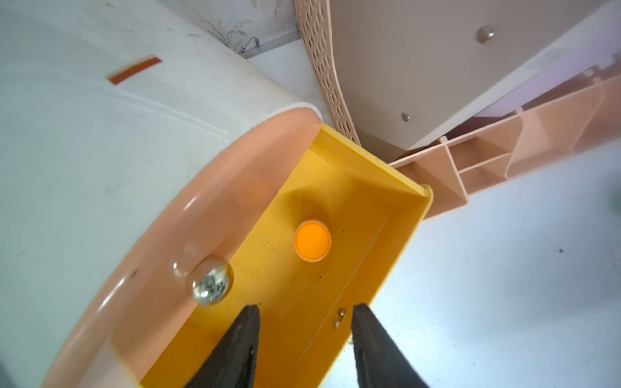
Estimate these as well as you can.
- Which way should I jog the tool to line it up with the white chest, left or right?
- left
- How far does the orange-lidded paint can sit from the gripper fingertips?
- ~9.3 centimeters
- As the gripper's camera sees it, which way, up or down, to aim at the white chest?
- up
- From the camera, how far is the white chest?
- ~8.5 centimeters
